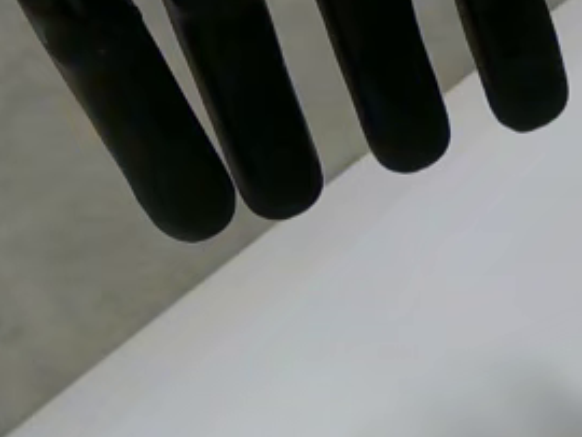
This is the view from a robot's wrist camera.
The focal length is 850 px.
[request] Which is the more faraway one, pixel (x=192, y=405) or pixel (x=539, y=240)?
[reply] pixel (x=192, y=405)
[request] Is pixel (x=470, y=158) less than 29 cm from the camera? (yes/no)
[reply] no
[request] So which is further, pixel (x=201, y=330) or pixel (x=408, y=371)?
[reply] pixel (x=201, y=330)
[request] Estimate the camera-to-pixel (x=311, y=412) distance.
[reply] 37.2 cm
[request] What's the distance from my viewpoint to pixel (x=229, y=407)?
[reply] 43.5 cm
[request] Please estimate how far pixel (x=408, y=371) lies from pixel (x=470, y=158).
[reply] 20.3 cm
